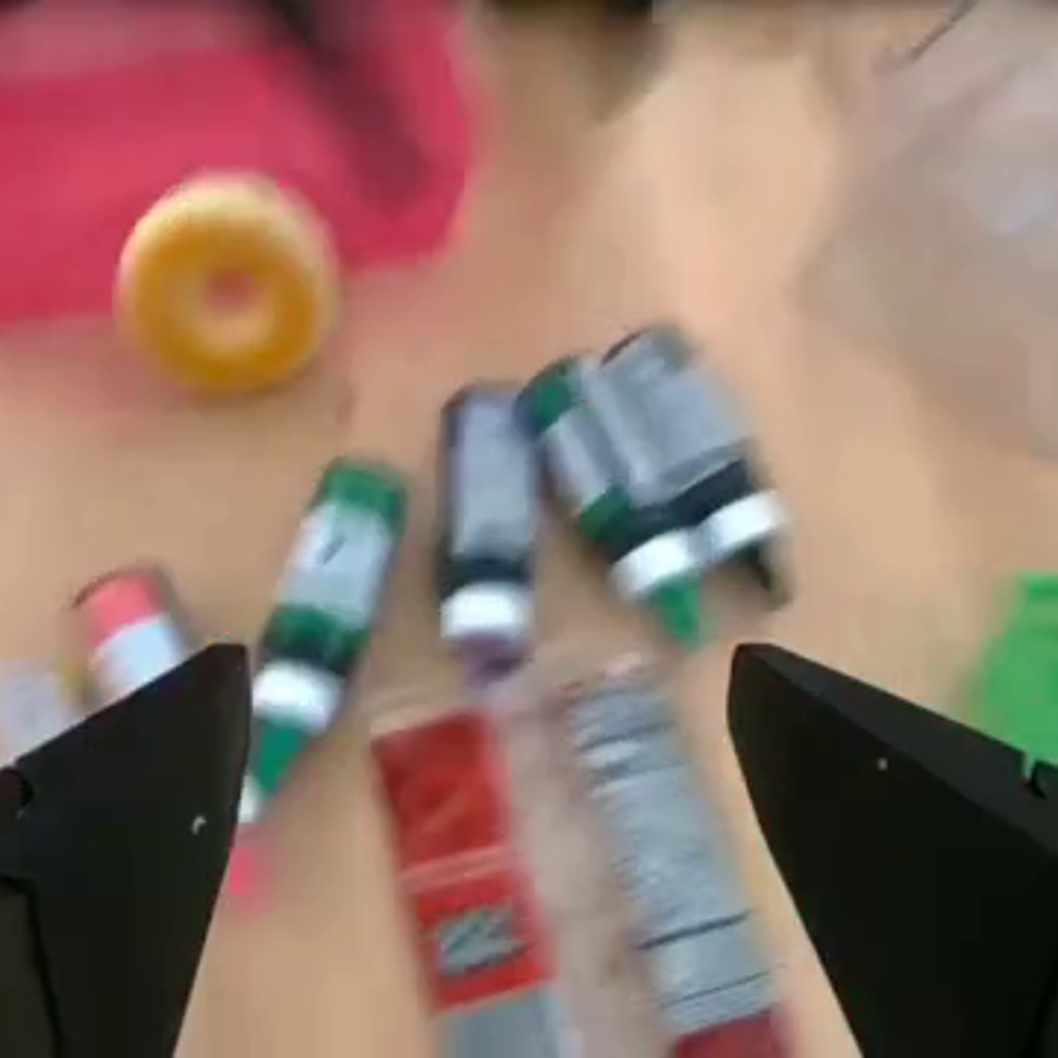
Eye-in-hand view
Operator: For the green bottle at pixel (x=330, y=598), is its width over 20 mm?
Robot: yes
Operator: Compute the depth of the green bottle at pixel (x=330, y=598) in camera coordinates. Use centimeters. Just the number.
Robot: 32.3
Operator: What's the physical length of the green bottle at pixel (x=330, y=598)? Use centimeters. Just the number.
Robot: 12.9
